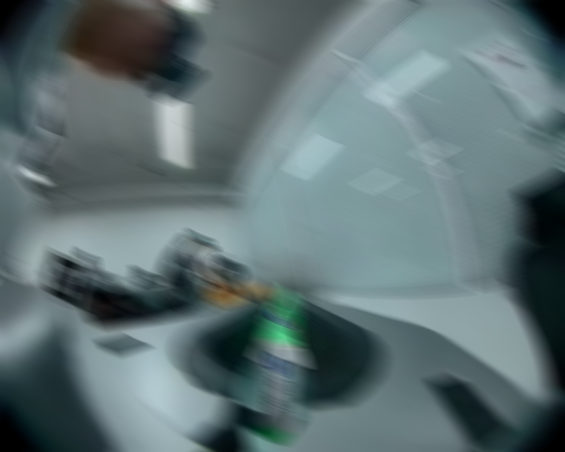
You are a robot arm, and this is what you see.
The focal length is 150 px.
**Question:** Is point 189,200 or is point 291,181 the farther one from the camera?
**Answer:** Point 189,200.

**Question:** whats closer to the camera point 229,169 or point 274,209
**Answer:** Point 274,209.

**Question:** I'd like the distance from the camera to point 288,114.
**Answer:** 1.46m.

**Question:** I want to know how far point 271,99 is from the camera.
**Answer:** 1.79m.

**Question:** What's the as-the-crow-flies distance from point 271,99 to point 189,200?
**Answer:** 3.05m.

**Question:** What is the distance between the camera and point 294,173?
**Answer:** 1.46m.

